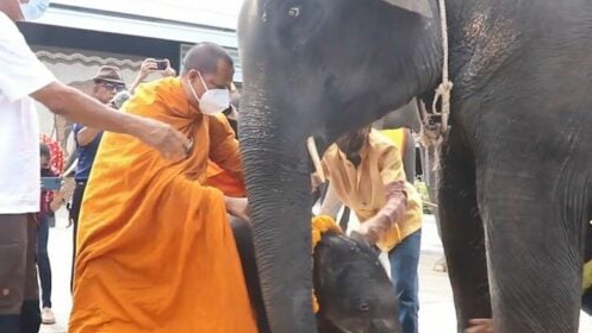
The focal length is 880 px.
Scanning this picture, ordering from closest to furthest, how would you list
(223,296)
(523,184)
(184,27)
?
(523,184) → (223,296) → (184,27)

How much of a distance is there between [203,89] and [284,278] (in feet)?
3.55

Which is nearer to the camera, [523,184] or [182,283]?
[523,184]

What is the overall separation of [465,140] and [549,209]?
48 centimetres

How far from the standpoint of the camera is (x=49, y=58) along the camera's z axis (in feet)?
63.5

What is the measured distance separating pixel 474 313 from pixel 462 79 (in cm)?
121

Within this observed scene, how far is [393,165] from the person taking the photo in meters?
4.18

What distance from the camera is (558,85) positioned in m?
2.78

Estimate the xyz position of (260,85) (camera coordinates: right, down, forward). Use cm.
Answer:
(-12, -28, 299)

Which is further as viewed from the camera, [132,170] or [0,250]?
[132,170]

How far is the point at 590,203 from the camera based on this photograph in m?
2.88

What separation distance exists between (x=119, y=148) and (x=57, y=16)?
15.5 metres

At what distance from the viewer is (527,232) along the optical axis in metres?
2.83

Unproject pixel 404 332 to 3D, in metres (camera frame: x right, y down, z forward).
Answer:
(0.54, 0.83, 4.41)

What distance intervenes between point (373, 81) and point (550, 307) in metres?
0.95

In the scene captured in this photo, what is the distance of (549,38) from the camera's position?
2805 millimetres

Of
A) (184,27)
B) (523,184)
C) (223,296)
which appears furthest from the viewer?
(184,27)

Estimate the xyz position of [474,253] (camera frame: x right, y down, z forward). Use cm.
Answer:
(74, 37, 371)

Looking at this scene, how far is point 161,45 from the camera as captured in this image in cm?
2083

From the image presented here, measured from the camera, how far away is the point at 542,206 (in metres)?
2.82

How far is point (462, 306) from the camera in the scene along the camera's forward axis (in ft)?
12.4

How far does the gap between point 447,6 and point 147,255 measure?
1.50 metres

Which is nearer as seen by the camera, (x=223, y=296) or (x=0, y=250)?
(x=0, y=250)
